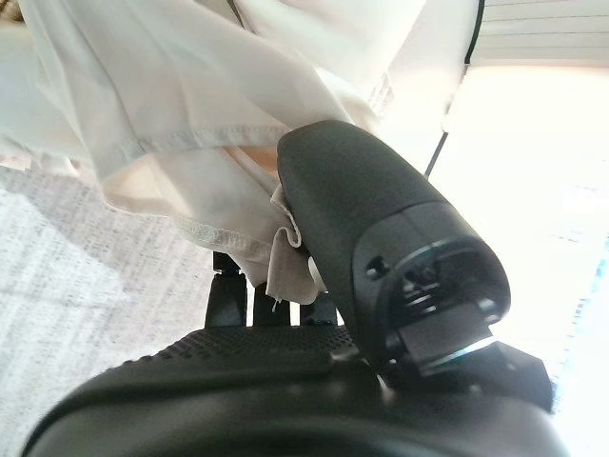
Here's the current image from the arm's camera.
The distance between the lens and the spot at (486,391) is 5.1 cm.
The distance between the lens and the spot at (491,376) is 5.0 cm.
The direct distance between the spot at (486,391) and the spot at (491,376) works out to 0.3 cm.
